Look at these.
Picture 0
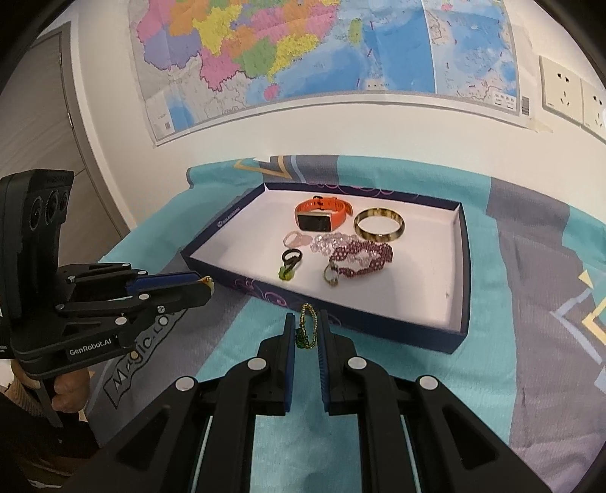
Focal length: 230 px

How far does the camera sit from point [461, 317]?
Roughly 14.0 cm.
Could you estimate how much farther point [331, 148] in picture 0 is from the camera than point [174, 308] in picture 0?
Roughly 23.6 cm.
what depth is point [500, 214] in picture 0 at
Roughly 25.6 cm.
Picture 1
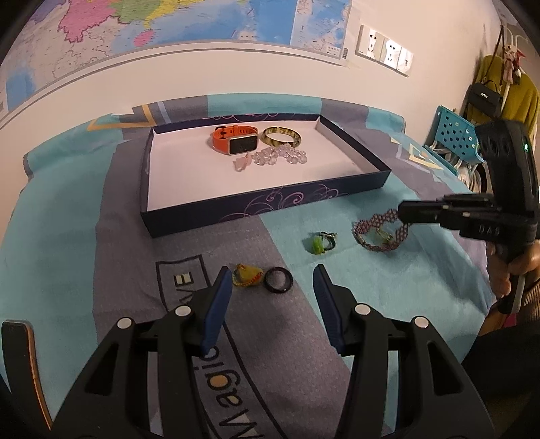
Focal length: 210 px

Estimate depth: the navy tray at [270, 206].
Roughly 19.7 cm.
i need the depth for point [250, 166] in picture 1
Roughly 25.0 cm.
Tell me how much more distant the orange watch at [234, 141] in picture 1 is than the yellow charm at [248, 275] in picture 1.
Roughly 10.1 cm.
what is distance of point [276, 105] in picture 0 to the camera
Roughly 35.2 cm.
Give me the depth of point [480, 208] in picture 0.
Roughly 27.3 cm.
